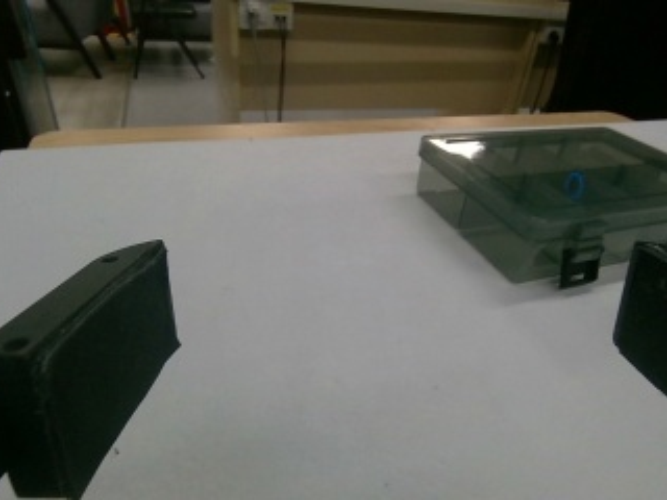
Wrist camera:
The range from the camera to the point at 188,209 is 0.318 m.
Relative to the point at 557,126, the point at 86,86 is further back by 2.160 m.
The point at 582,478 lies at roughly 0.173 m from the camera.
